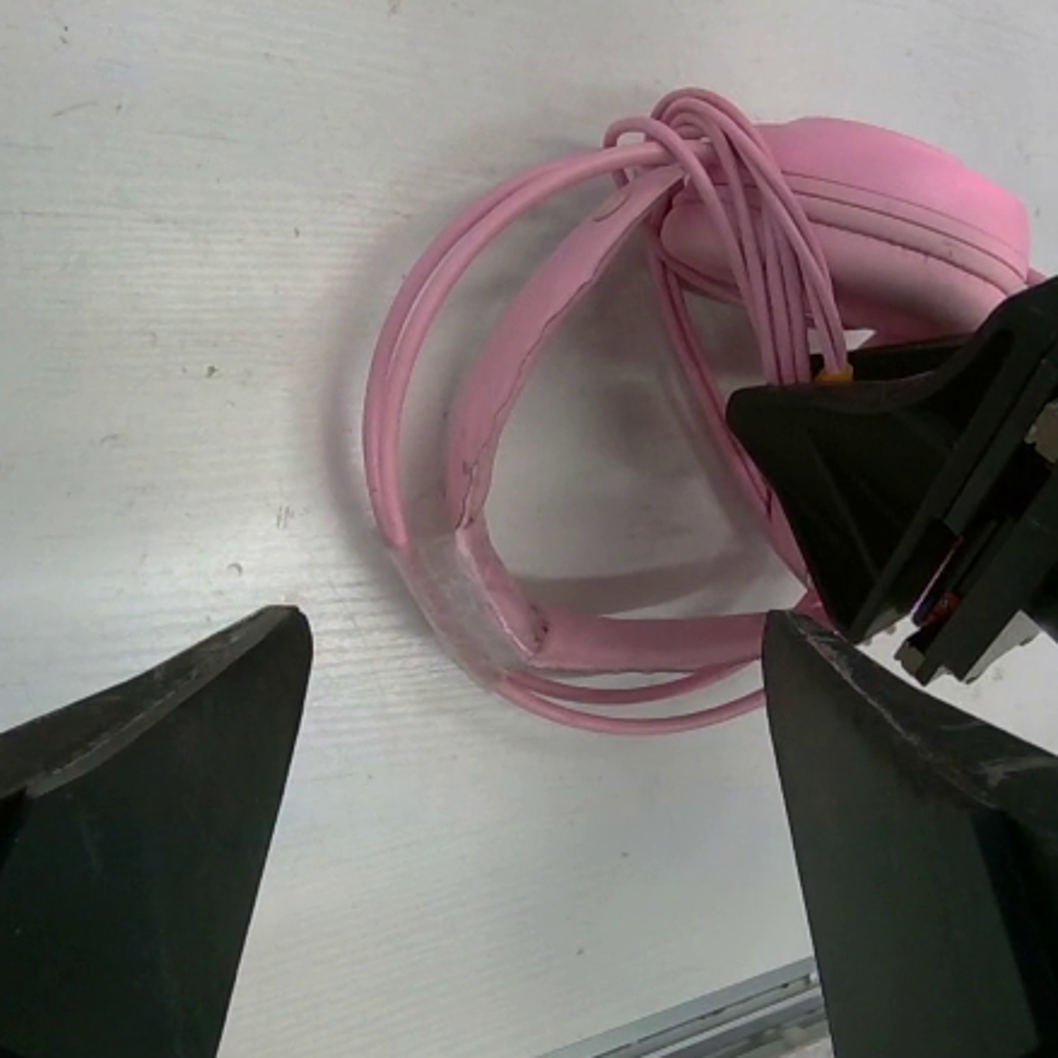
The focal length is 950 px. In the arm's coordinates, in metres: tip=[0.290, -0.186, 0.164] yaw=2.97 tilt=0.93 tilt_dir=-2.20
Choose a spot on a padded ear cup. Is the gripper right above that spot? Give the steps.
Padded ear cup: pixel (924, 239)
Where the gripper would land: (297, 546)
Error right in the image ≈ 0.134 m
Error up in the image ≈ 0.082 m
Image right, in the arm's axes = (cos(yaw), sin(yaw)) = (cos(2.97), sin(2.97)) = (-0.985, 0.171)
Image up, in the arm's axes = (-sin(yaw), cos(yaw)) = (-0.171, -0.985)
Move = error right × image right + error up × image up = 0.134 × (-0.985, 0.171) + 0.082 × (-0.171, -0.985) = (-0.146, -0.058) m
New position = tip + move = (0.290, -0.186) + (-0.146, -0.058) = (0.144, -0.244) m
Distance to move = √((-0.146)² + (-0.058)²) = 0.157 m
Lined up (within 0.02 m)? 0.157 ≥ 0.02, so no
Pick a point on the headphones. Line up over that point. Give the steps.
Headphones: pixel (815, 225)
Where the gripper would land: (297, 546)
Error right in the image ≈ 0.110 m
Error up in the image ≈ 0.086 m
Image right, in the arm's axes = (cos(yaw), sin(yaw)) = (cos(2.97), sin(2.97)) = (-0.985, 0.171)
Image up, in the arm's axes = (-sin(yaw), cos(yaw)) = (-0.171, -0.985)
Move = error right × image right + error up × image up = 0.110 × (-0.985, 0.171) + 0.086 × (-0.171, -0.985) = (-0.123, -0.066) m
New position = tip + move = (0.290, -0.186) + (-0.123, -0.066) = (0.167, -0.252) m
Distance to move = √((-0.123)² + (-0.066)²) = 0.140 m
Already lined up (within 0.02 m)? 0.140 ≥ 0.02, so no
